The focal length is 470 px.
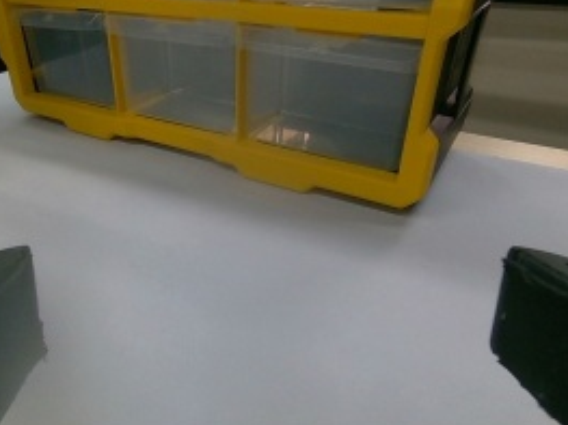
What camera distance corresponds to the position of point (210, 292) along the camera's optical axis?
0.788ft

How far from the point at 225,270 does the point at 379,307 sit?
8.2cm

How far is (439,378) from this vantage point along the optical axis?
20.5cm

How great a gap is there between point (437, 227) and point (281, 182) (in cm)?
10.6

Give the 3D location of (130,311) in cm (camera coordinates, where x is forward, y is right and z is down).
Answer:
(22.3, -7.6, 4.9)

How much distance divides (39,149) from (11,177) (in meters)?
0.055

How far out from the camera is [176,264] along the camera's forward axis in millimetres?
258

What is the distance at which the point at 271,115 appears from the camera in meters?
0.339

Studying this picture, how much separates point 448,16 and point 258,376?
203 millimetres

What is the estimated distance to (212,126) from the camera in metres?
0.365

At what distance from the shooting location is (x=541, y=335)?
9.0cm

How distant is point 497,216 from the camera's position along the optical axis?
32.3 cm

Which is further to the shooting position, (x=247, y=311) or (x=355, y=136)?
(x=355, y=136)

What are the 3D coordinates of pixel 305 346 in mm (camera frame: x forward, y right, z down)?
(214, 9, 61)

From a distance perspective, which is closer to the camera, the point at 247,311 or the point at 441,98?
the point at 247,311

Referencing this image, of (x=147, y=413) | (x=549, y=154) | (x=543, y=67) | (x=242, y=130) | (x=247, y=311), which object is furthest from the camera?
(x=543, y=67)

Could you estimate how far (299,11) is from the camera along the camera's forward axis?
11.42 inches

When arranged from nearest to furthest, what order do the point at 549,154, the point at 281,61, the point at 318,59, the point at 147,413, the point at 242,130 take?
the point at 147,413, the point at 318,59, the point at 281,61, the point at 242,130, the point at 549,154

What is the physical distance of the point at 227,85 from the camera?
343 mm

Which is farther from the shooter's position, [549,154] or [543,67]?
[543,67]

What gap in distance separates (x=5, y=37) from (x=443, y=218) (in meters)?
0.406

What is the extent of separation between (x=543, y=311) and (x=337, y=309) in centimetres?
15.1

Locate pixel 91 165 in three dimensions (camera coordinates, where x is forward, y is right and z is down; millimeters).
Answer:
(359, -153, -38)
